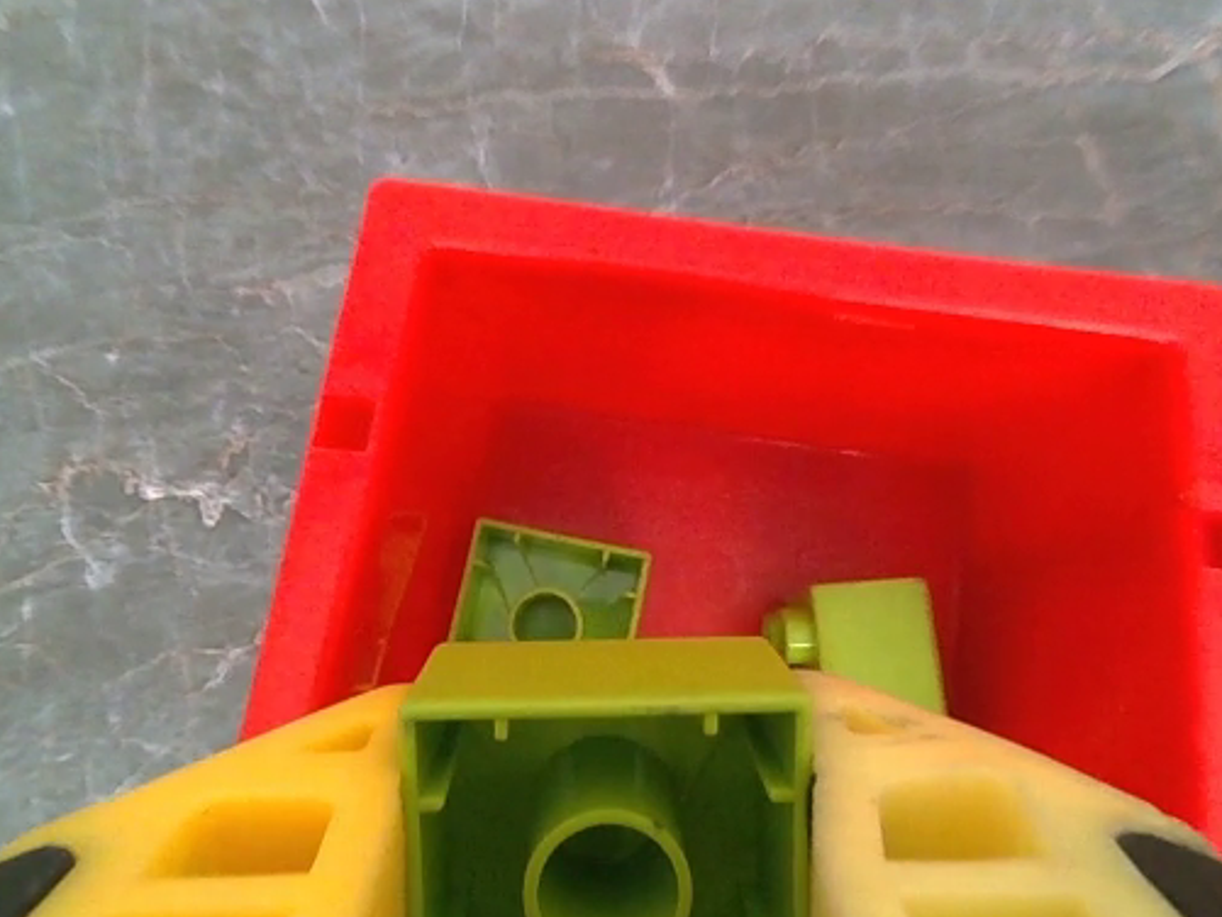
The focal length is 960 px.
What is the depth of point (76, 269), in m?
0.211
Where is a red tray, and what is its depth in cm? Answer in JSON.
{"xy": [759, 408], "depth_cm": 17.8}
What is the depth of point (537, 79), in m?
0.226
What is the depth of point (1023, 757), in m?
0.072
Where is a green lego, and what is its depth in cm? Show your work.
Location: (608, 788)
Endpoints: (406, 798), (806, 798)
Size in the image = 806 − 406 = 400 px
Actual size ≈ 2.9 cm
Distance = focal length × actual size ÷ size in the image = 960 × 2.9 ÷ 400 = 7.0 cm
